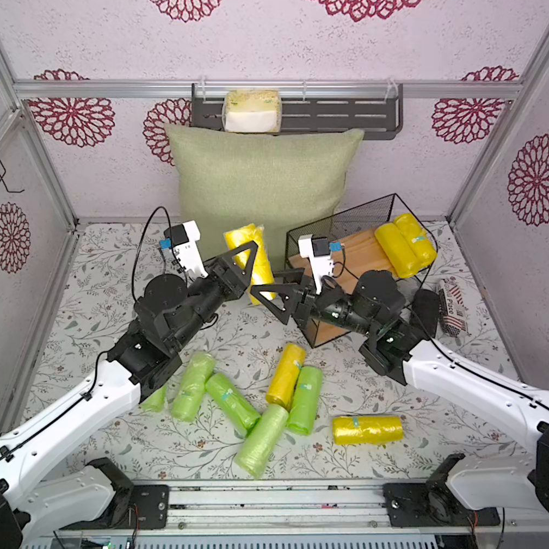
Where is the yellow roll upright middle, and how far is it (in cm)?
(289, 359), 90.9 cm
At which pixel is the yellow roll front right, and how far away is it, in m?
(353, 430), 0.808 m
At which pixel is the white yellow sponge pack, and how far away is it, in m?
(245, 111), 0.921 m
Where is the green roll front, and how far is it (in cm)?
(258, 449), 79.6 cm
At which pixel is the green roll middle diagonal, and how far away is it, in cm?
(227, 397), 84.2 cm
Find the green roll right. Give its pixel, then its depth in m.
(307, 389), 0.864 m
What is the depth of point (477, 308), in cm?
103.8
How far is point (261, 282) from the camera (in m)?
0.67
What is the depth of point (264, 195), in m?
0.89
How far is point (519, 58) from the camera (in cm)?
91.0
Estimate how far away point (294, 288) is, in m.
0.62
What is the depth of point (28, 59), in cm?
90.4
